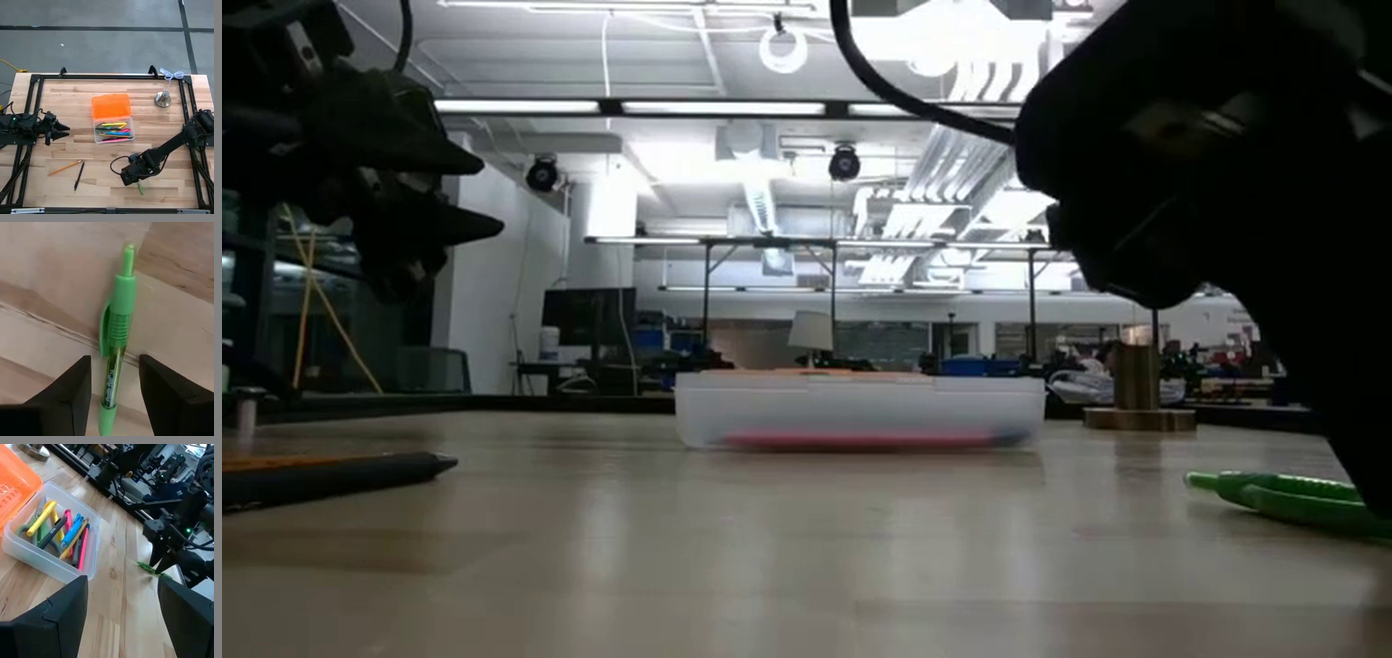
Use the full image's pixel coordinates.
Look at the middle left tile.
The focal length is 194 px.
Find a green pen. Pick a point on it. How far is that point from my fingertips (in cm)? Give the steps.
Where the fingertips would meet: pixel (115, 362), depth ~ 10.9 cm
Green pen: pixel (114, 346), depth ~ 9.6 cm
Forward = object depth - fingertip depth = 9.6 - 10.9 = -1.3 cm
Right of the fingertips ~ -0.2 cm
Down from the fingertips ~ -1.0 cm
Distance = sqrt(forward**2 + right**2 + down**2) = sqrt((-1.3)**2 + (-0.2)**2 + (-1.0)**2) = 1.7 cm
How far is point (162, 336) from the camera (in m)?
0.096
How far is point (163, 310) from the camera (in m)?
0.088
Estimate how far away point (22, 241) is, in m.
0.082
